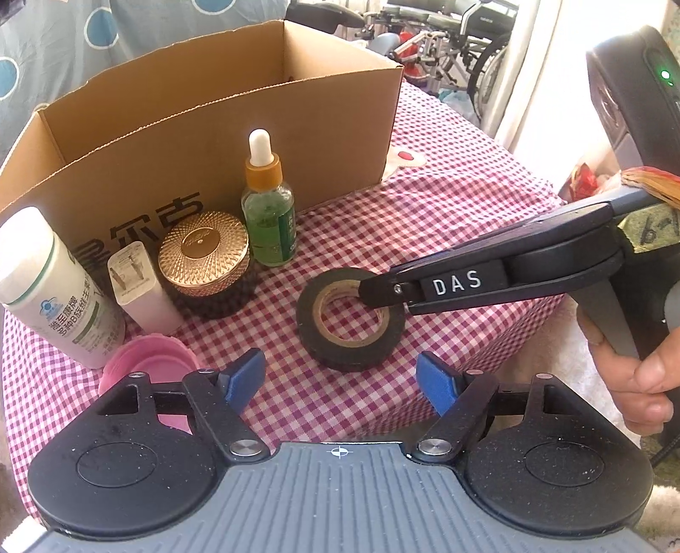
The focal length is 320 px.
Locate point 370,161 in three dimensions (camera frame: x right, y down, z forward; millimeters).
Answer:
(23, -93, 237)

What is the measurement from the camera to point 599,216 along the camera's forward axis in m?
0.06

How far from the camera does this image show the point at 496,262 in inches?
3.40

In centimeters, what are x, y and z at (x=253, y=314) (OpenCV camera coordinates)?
(-5.4, 2.1, 19.0)

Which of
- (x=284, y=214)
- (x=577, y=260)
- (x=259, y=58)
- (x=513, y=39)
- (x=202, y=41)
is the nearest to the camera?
(x=577, y=260)

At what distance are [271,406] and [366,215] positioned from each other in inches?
6.06

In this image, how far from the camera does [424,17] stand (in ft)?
2.85

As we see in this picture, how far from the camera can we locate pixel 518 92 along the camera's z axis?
2.778 feet

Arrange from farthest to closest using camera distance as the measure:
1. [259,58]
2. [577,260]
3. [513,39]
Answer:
[513,39]
[259,58]
[577,260]

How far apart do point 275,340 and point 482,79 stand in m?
1.32

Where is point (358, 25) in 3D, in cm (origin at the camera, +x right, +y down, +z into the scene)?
(6.2, -96.6, 92.7)

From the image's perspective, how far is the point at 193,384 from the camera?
91 mm

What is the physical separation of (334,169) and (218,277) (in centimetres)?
11.9

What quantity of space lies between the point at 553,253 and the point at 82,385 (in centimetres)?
25.0

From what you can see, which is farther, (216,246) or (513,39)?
(513,39)

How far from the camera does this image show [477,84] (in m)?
1.03

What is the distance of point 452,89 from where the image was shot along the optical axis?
3.491ft

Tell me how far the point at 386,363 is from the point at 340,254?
8.0 cm

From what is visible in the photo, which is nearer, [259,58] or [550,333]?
[550,333]

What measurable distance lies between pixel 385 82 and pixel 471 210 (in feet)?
0.44

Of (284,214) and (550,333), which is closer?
(284,214)

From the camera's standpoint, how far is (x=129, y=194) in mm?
145

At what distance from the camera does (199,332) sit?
181 millimetres
